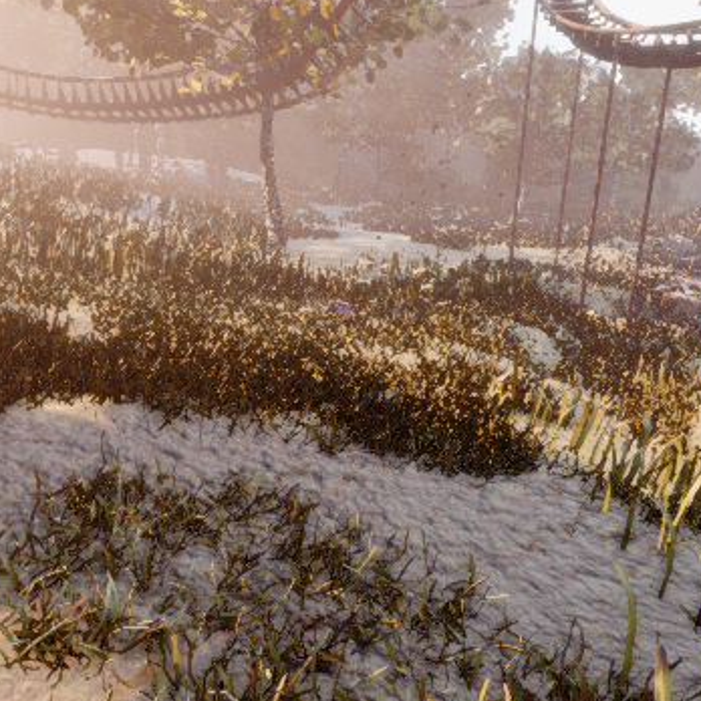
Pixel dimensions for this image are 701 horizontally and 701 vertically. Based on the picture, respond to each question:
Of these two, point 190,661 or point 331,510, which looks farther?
point 331,510

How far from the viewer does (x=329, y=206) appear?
256 ft

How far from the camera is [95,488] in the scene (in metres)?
5.63

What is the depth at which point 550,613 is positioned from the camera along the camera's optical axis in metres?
4.99

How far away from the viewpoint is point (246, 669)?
390 cm

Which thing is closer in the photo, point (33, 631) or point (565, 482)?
point (33, 631)

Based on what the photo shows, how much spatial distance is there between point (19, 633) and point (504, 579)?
3.67m

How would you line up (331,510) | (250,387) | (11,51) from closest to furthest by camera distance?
(331,510) < (250,387) < (11,51)

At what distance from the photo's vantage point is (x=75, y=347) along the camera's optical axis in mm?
9418

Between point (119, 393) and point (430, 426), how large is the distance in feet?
13.8

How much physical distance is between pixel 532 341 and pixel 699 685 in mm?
14425

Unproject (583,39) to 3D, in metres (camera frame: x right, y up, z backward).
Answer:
(8.33, 11.03, -23.26)

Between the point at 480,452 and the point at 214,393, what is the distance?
362cm

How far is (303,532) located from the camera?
5.14 m

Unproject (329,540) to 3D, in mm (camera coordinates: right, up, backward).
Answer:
(-168, -1588, -5272)

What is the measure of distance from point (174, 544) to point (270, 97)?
26.3m

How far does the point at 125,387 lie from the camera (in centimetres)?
813

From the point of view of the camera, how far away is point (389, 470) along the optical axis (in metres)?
7.37

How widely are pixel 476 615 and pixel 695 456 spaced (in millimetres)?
5305

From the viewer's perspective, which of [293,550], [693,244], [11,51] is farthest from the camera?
[11,51]

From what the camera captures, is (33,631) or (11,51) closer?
(33,631)

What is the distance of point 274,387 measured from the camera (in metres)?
8.94

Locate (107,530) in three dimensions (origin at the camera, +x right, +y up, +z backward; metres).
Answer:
(-1.94, -1.46, -5.17)
